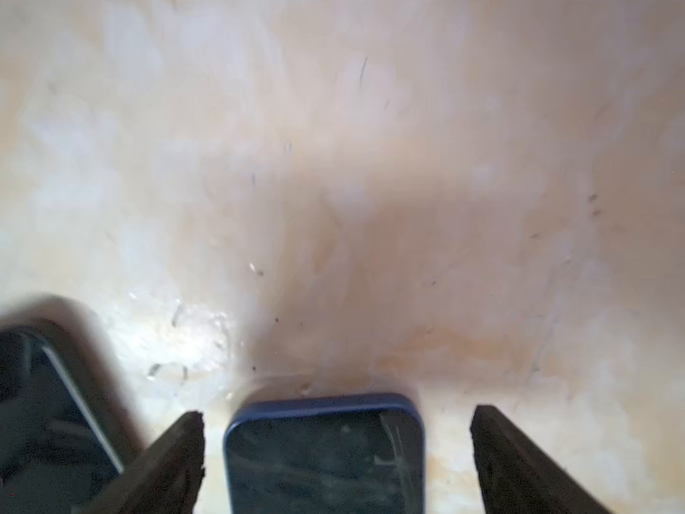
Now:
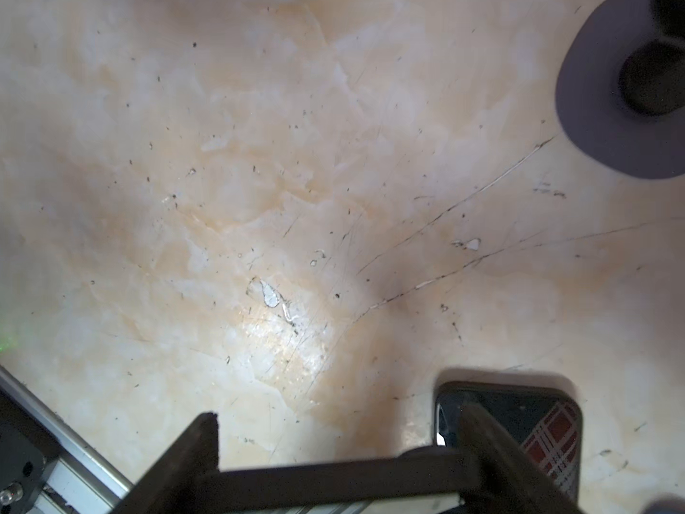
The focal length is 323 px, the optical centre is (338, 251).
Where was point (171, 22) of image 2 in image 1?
out of view
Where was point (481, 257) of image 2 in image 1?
out of view
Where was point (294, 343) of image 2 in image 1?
out of view
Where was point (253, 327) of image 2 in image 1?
out of view
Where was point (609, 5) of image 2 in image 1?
out of view
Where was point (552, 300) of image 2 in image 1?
out of view
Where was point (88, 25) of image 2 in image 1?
out of view
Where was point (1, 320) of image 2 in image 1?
out of view
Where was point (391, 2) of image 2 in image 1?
out of view
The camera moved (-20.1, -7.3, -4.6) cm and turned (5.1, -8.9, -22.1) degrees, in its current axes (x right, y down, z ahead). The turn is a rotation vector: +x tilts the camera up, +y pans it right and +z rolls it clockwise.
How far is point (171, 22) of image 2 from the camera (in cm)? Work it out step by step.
Match in image 1: out of view, so can't triangulate
Depth by eye ≈ 19.4 cm
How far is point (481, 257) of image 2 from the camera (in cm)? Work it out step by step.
Match in image 1: out of view, so can't triangulate
Depth by eye ≈ 17.4 cm
